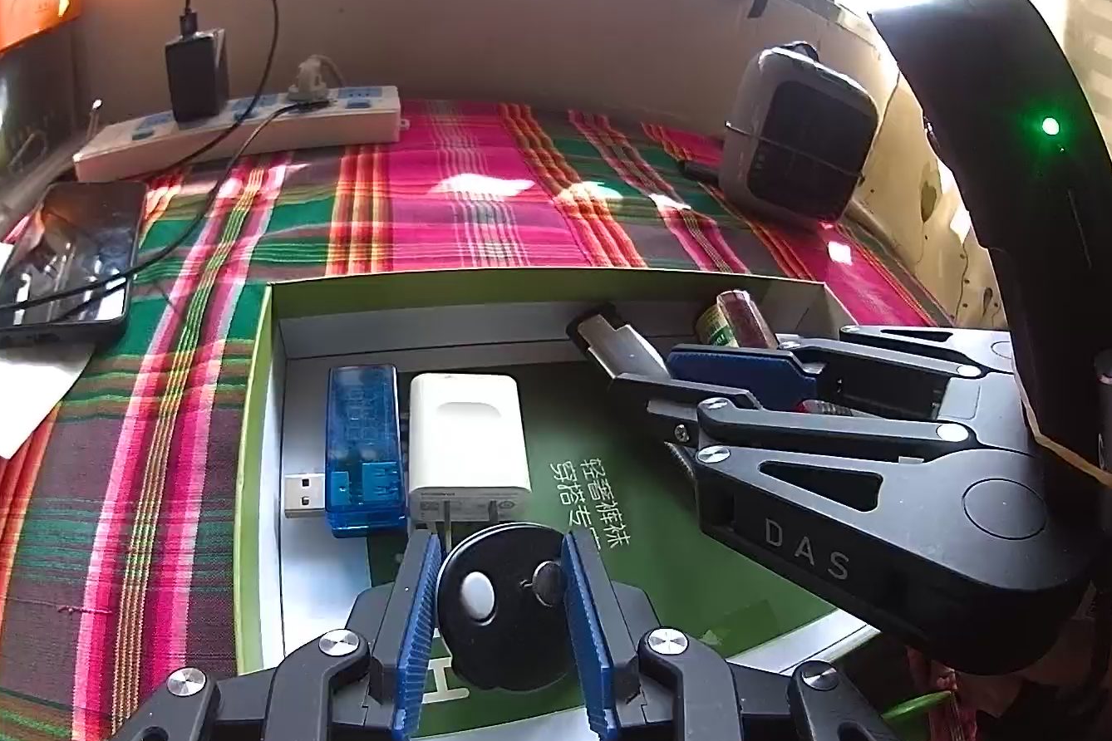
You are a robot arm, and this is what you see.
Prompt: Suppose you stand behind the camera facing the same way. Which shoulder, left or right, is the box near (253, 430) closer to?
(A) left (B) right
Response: A

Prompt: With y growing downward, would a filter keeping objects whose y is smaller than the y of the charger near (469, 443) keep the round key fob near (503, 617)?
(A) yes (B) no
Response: B

